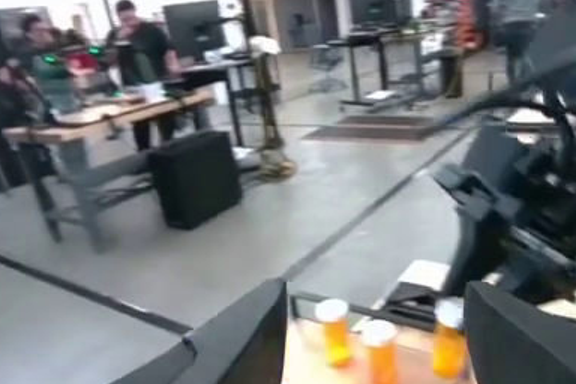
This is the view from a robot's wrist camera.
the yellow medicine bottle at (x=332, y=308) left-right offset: left 2 cm
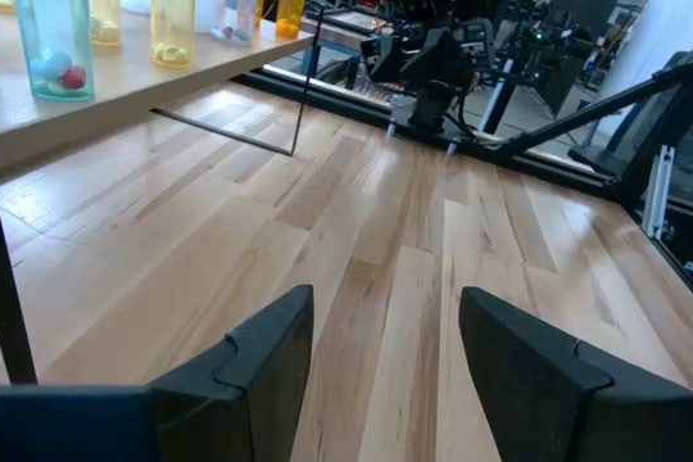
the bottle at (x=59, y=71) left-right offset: left 13 cm
